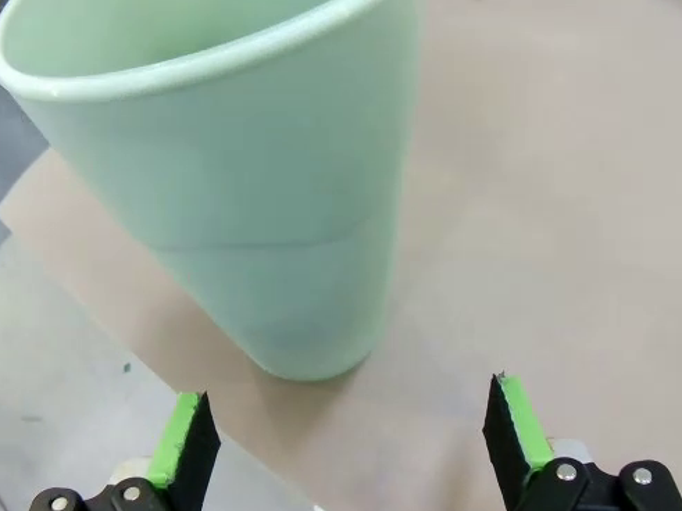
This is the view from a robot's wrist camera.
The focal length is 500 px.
The surface at (564, 325) is how far from the camera? Tell me briefly.
=> I'd estimate 8.1 inches.
The surface at (42, 63) or the surface at (559, 131): which one is farther away from the camera? Tell me briefly.
=> The surface at (559, 131) is the farther one.
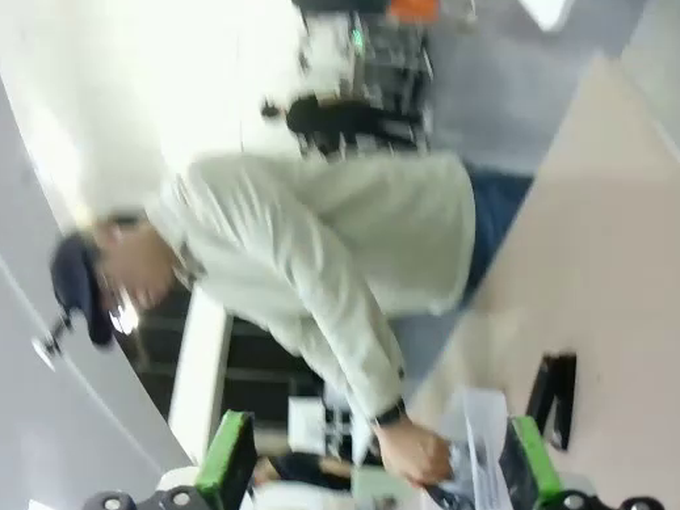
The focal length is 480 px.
The surface at (383, 43) is how far from the camera? Tell me briefly.
=> I'd estimate 167.0 inches.
The stapler at (552, 399) or the surface at (642, 78): which one is farther away from the camera? Tell me briefly.
=> The surface at (642, 78) is the farther one.
